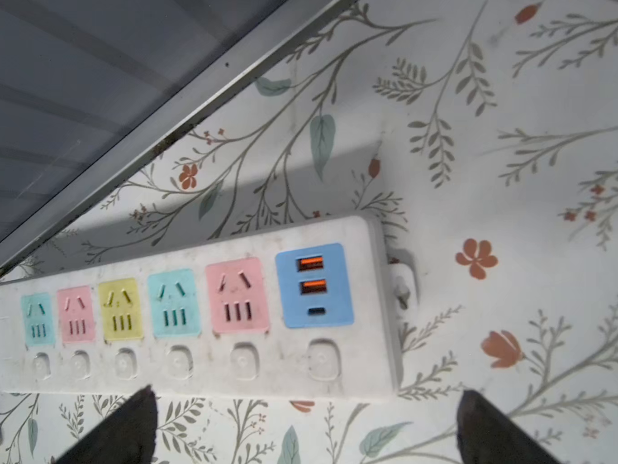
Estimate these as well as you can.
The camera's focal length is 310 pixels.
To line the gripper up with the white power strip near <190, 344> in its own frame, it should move 61 millimeters to the left and 36 millimeters down.
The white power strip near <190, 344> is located 93 millimeters from the end effector's fingertips.
